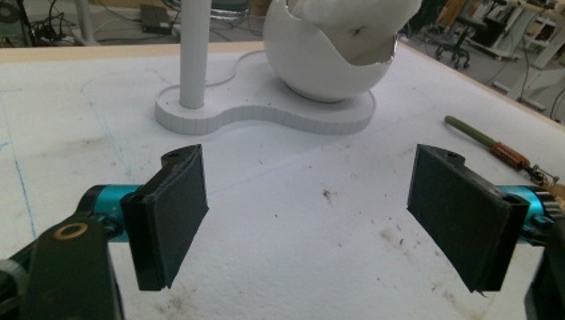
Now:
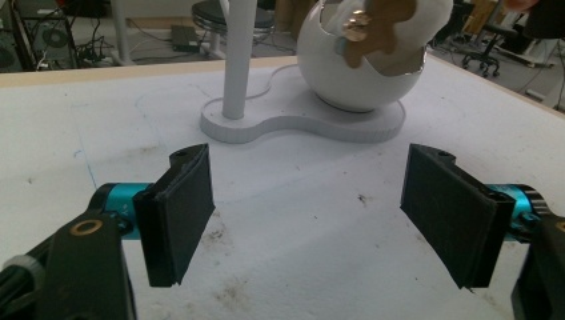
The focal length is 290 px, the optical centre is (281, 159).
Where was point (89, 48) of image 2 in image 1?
[47, 26]
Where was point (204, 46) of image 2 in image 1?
[176, 28]
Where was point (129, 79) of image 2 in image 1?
[77, 61]
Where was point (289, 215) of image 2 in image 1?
[248, 214]
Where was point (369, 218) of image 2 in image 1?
[333, 214]
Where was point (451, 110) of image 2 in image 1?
[421, 101]
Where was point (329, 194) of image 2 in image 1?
[293, 189]
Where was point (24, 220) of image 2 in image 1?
out of view
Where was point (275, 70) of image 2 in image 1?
[241, 55]
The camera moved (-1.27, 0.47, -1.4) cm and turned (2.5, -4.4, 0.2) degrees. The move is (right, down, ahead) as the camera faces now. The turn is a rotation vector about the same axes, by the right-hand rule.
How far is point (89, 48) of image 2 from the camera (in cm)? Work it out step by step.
Same point in image 1: (47, 26)
Lens distortion: small
Corrected for the turn = (47, 26) rotated by (-2.5, 4.4, -0.2) degrees = (85, 49)
Disparity in x = 85 - 89 = -4 px, too small to triangulate
Depth: about 162.8 cm
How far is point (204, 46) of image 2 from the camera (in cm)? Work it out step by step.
Same point in image 1: (176, 28)
Lens distortion: small
Corrected for the turn = (176, 28) rotated by (-2.5, 4.4, -0.2) degrees = (202, 46)
Disparity in x = 202 - 204 = -2 px, too small to triangulate
Depth: about 200.3 cm
